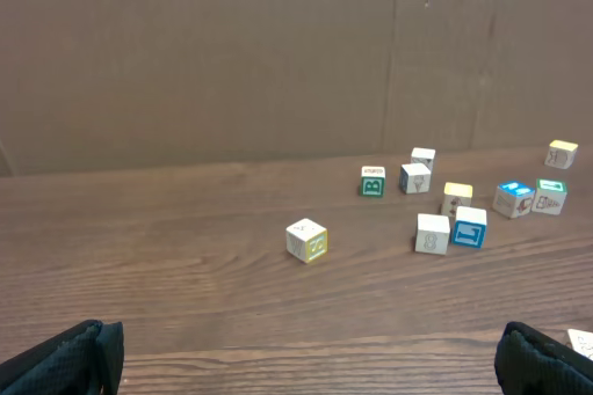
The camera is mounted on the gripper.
[request] What distance separates the blue-and-white cube near (470, 226) from the camera? In centimeters, please.
[reply] 38.1
[request] From this vantage point, how far off is the teal-lettered cube near (371, 173)? In centimeters, please.
[reply] 48.7
[request] What gripper opening do I need for the pale cube near (434, 225)? In centimeters, please.
[reply] 3.0
